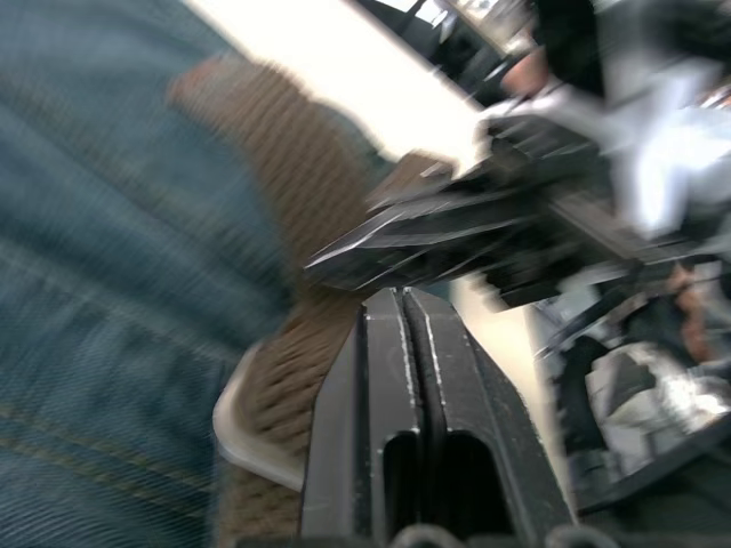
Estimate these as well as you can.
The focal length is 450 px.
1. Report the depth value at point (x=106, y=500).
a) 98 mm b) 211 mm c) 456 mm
a
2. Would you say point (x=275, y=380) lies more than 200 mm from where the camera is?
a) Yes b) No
b
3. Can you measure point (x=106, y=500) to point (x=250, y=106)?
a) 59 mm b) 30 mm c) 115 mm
c
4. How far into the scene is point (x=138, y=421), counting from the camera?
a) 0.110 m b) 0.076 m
a
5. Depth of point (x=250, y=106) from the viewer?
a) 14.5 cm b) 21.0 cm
a
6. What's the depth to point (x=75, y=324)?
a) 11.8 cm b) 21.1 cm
a
